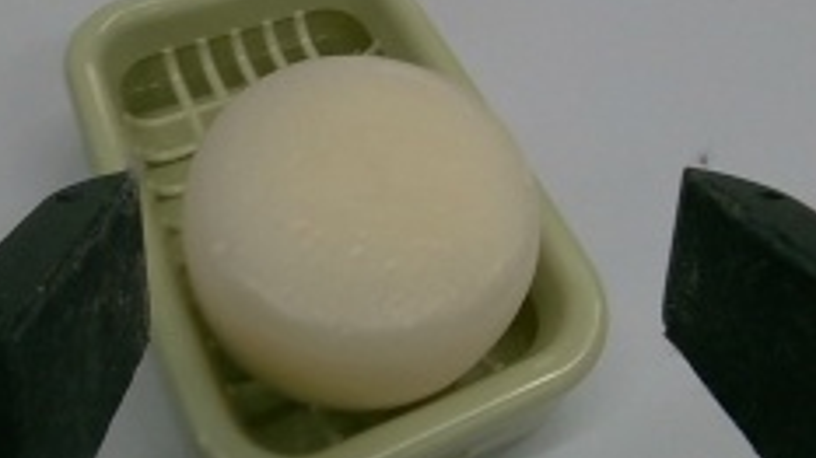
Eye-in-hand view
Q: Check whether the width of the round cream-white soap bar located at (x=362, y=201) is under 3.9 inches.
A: Yes.
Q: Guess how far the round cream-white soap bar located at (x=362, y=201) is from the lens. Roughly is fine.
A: 5 inches.
